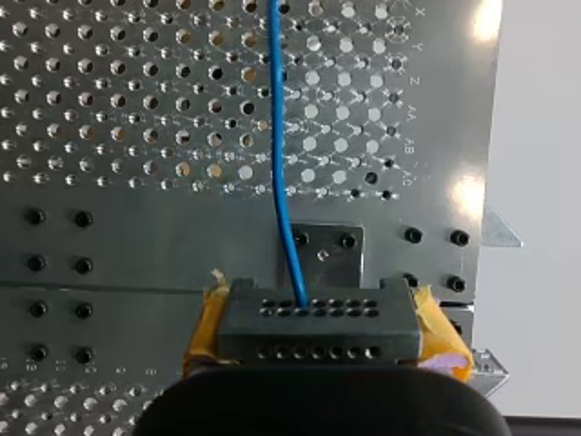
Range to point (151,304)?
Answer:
36.1 cm
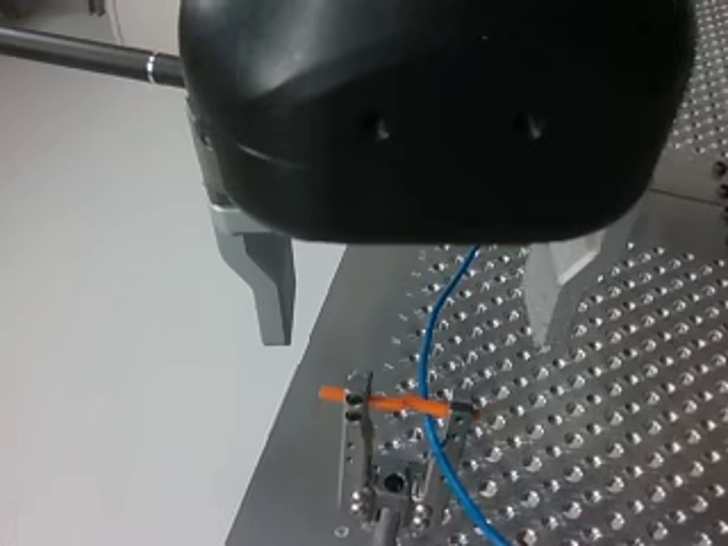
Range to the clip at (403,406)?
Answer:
17.1 cm
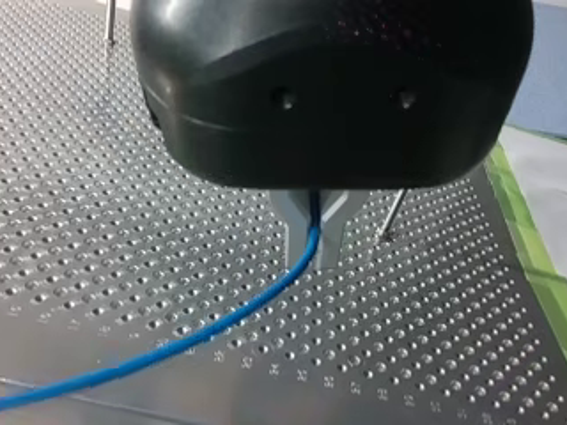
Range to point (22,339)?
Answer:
34.0 cm
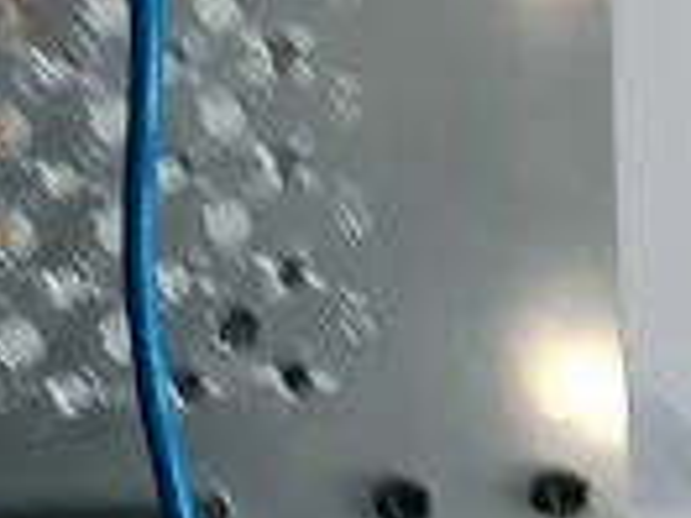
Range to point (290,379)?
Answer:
28.9 cm
